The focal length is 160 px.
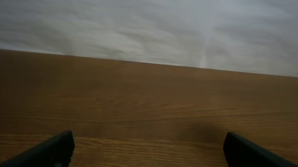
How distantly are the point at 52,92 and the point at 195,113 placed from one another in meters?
0.372

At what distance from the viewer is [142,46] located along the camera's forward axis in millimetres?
606

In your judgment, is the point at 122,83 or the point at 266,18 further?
the point at 266,18

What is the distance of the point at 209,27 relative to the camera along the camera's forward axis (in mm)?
576

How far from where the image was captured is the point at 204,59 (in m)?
0.641

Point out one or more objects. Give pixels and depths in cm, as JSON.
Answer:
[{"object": "pale backdrop", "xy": [150, 25], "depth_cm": 56.7}]

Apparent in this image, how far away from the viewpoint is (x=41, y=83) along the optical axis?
42.8 cm

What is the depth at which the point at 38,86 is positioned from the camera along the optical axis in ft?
1.357

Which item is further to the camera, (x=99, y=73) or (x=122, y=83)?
(x=99, y=73)

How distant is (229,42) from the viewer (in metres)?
0.605

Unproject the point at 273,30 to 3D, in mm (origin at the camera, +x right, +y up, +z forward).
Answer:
(470, 201, 585)

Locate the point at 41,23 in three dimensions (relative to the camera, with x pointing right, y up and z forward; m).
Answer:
(-0.379, 0.211, 0.543)

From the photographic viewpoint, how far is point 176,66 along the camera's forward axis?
64.0 centimetres

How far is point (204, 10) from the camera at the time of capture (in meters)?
0.546

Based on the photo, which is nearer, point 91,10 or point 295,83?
point 91,10

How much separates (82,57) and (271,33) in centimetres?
73.0

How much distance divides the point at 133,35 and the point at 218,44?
1.088ft

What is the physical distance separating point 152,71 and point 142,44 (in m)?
0.119
